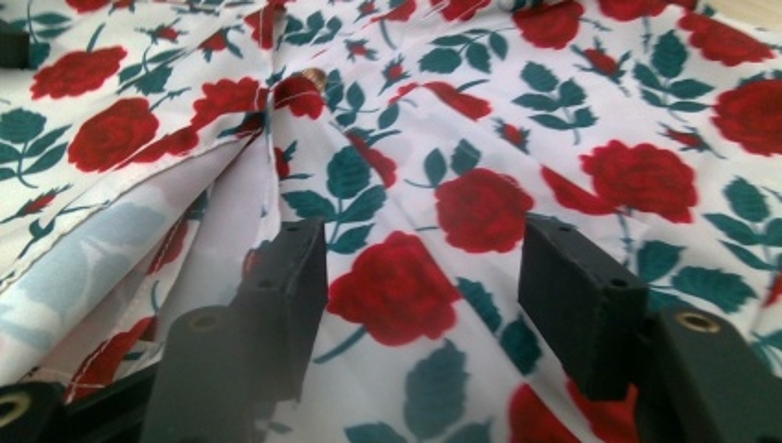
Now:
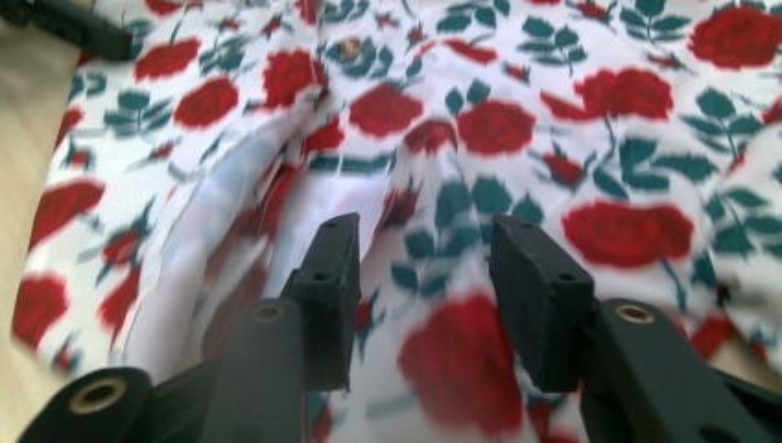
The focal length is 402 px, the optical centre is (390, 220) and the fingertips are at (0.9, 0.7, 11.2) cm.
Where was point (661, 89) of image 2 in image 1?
[683, 175]
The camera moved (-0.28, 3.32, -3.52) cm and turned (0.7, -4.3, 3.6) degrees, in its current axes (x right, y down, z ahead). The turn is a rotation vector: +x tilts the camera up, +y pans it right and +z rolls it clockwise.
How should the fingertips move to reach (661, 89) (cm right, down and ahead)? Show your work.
In image 1: (683, 175)
Lens distortion: small
With the camera's turn undone = (683, 175) rotated by (-0.7, 4.3, -3.6) degrees = (728, 157)
Shift in y = 157 - 89 = 68 px
Pixels from centre = 157 - 220 = -63 px
Depth = (focal length · move down - pixels from centre · move ahead) / shift = (402 · 3.32 - (-63) · (-3.52)) / 68 = (1334.64 - 221.76) / 68 = 1112.88 / 68 = 16.4 cm
Right of the camera = (x - centre x) · depth / focal length = (661 - 390) · 16.4 / 402 = 11.1 cm
Down from the camera = (y - centre y) · depth / focal length = (89 - 220) · 16.4 / 402 = -5.3 cm
From the fingertips = (right, down, depth) - fingertips = (11.1, -5.3, 16.4) - (0.9, 0.7, 11.2) = (10.2, -6.0, 5.2) cm
Between the fingers? no
